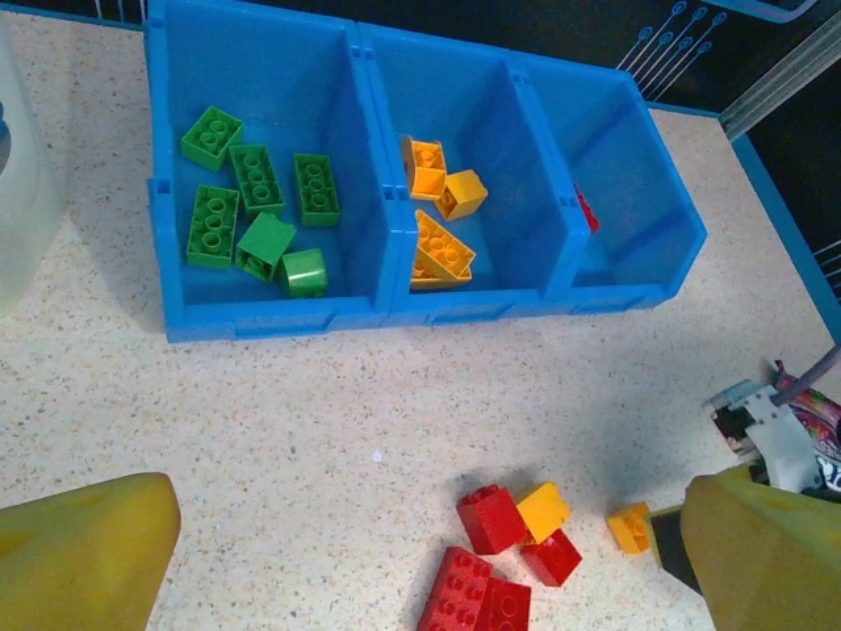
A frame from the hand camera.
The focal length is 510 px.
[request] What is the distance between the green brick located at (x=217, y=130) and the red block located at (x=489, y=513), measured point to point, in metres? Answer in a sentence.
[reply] Measured in 3D, the distance from the green brick located at (x=217, y=130) to the red block located at (x=489, y=513) is 0.387 metres.
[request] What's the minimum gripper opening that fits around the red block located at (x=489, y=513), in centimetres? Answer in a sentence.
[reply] Measured across, the red block located at (x=489, y=513) comes to 4.1 centimetres.
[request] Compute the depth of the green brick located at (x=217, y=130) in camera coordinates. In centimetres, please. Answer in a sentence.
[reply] The green brick located at (x=217, y=130) has a depth from the camera of 44.3 centimetres.
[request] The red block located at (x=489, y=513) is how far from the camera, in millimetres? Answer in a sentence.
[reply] The z-distance from the camera to the red block located at (x=489, y=513) is 373 millimetres.
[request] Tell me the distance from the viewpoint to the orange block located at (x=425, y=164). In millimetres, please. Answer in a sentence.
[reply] The range from the camera to the orange block located at (x=425, y=164) is 479 millimetres.
